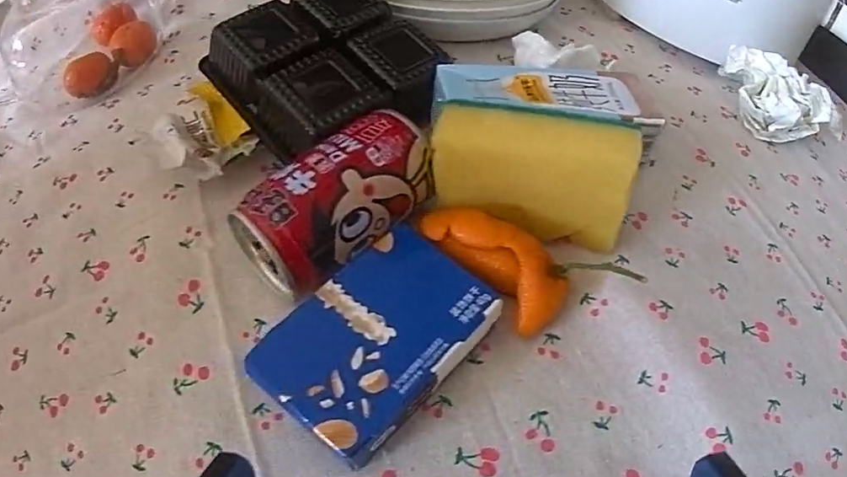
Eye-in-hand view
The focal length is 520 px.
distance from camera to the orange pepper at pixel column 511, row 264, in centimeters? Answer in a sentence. Measured from the camera, the orange pepper at pixel column 511, row 264 is 21.6 cm away.
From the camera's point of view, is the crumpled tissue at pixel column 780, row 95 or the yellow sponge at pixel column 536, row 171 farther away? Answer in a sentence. Of the yellow sponge at pixel column 536, row 171 and the crumpled tissue at pixel column 780, row 95, the more remote from the camera is the crumpled tissue.
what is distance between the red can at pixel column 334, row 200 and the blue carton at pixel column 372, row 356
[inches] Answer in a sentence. The segment joining the red can at pixel column 334, row 200 and the blue carton at pixel column 372, row 356 has a length of 2.5 in.
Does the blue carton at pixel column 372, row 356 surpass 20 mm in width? yes
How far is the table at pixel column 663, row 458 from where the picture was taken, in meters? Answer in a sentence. The range from the camera to the table at pixel column 663, row 458 is 0.204 m.
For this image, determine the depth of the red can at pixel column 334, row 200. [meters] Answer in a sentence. Relative to the camera, the red can at pixel column 334, row 200 sits at a depth of 0.196 m.
